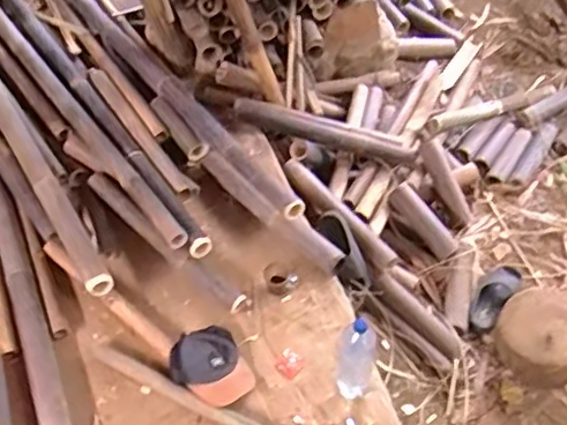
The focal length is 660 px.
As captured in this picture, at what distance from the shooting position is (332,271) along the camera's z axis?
1885 mm

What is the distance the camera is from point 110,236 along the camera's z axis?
1967 mm

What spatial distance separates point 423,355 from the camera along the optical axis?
1.989 m

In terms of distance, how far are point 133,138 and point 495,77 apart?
1.558 m

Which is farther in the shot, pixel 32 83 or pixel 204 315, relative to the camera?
pixel 32 83

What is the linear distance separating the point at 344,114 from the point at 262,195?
741 mm

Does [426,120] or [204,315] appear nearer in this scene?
[204,315]

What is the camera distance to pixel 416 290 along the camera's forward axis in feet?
6.914

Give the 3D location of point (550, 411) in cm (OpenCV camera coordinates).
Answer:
(77.9, 58.2, 192.4)

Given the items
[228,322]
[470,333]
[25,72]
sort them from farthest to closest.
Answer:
1. [25,72]
2. [470,333]
3. [228,322]

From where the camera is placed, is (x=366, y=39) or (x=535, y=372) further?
(x=366, y=39)

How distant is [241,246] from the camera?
78.17 inches

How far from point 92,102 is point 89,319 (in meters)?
0.793

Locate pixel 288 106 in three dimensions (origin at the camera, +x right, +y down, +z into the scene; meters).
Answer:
(0.016, -0.376, 2.361)

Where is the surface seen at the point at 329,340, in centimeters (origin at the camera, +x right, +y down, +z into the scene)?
(12.8, 35.5, 184.0)

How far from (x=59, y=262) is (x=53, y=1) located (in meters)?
1.287

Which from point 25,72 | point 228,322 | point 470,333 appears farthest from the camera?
point 25,72

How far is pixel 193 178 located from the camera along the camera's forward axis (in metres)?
2.147

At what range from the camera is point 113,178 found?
204.2 cm

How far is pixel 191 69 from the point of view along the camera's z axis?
2.314 meters

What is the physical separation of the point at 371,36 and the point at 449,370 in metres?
1.246

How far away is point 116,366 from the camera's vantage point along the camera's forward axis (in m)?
1.765

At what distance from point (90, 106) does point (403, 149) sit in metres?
1.085
